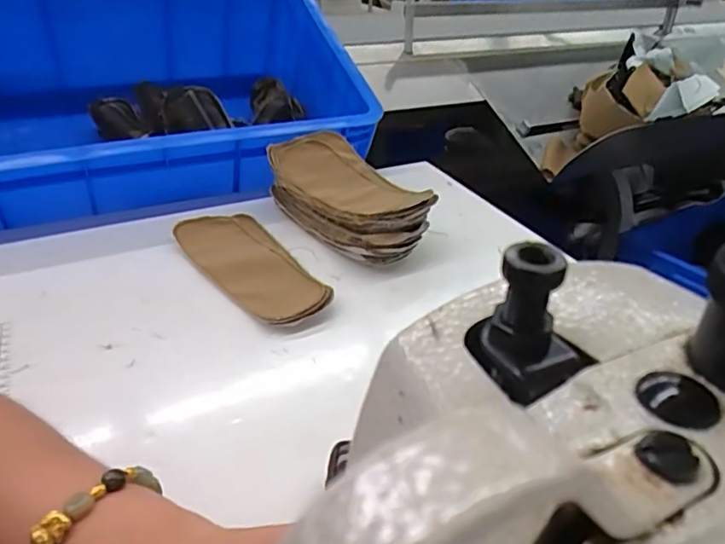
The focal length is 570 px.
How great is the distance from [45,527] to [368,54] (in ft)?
3.36

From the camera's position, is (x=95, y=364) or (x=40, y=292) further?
(x=40, y=292)

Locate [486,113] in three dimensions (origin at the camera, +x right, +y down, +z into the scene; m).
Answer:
(0.229, -0.292, 1.053)

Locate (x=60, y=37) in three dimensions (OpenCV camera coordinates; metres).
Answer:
(-0.420, -0.325, 0.793)

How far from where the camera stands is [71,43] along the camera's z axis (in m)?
0.80

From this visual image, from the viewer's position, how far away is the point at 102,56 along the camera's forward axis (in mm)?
839

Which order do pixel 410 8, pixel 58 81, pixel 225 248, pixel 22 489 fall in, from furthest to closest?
1. pixel 410 8
2. pixel 58 81
3. pixel 225 248
4. pixel 22 489

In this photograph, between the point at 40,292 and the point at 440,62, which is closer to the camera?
the point at 40,292

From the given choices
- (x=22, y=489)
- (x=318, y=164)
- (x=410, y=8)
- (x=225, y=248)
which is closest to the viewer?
(x=22, y=489)

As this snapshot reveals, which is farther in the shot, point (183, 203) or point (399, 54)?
point (399, 54)

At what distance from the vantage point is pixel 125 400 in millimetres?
412

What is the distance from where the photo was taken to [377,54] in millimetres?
1101

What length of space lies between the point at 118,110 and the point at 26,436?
0.64m

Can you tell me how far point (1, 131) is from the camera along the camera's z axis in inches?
30.72

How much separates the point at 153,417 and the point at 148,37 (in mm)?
653

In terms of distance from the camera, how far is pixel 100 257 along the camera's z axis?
539mm

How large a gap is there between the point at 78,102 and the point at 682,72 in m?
1.03

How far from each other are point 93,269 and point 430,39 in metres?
0.88

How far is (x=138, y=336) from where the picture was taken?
440mm

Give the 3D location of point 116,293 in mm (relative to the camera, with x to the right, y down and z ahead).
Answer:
(-212, 19, 491)

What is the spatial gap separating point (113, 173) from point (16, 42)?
1.117ft

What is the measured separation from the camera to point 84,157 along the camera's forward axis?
563 mm

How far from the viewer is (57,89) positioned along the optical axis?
0.83 meters
